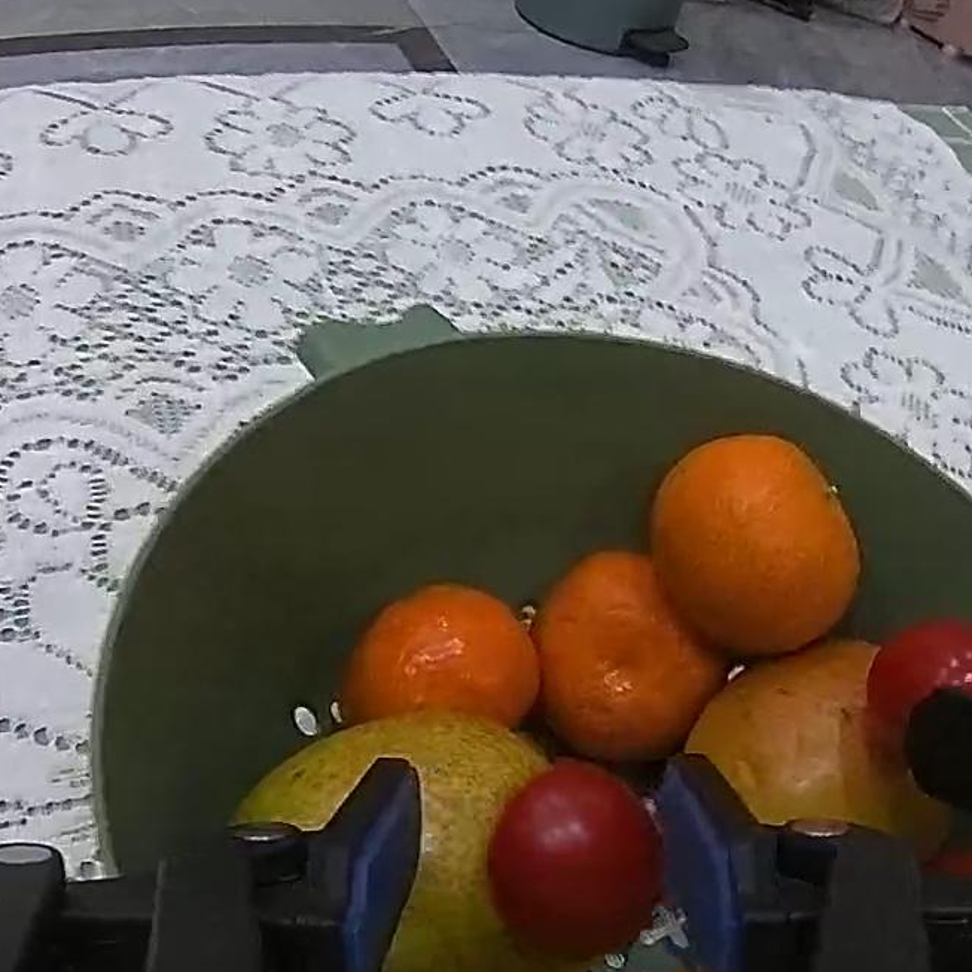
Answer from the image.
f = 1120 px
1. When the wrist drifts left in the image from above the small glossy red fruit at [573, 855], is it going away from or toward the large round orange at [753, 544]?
Away from
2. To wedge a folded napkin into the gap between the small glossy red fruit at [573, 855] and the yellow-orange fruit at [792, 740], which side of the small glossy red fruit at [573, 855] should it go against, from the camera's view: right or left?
Right
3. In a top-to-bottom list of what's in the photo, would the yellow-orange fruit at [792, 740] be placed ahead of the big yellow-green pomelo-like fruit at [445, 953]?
Yes
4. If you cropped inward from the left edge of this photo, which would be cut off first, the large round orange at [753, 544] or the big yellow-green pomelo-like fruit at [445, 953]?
The big yellow-green pomelo-like fruit
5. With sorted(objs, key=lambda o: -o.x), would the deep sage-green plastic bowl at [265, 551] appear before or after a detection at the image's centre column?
After
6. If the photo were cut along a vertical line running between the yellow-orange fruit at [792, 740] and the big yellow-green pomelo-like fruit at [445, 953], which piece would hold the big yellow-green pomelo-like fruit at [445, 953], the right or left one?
Left
